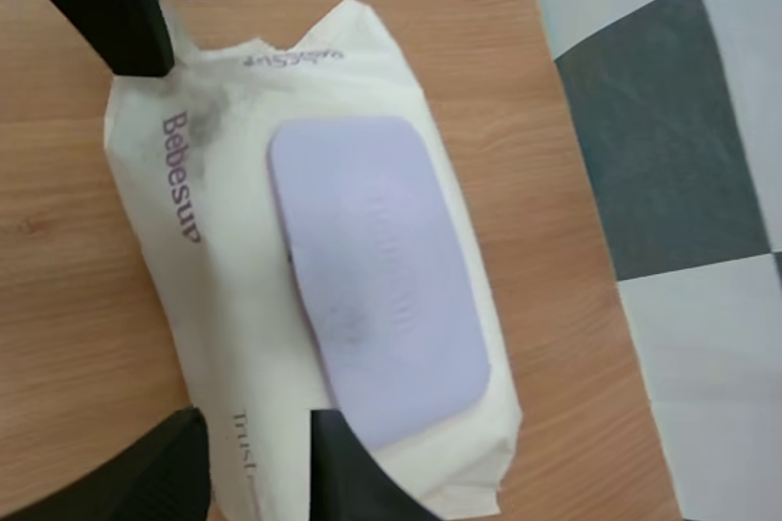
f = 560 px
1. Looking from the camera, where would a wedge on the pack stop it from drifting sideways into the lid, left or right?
right
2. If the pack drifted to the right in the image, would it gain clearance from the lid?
no
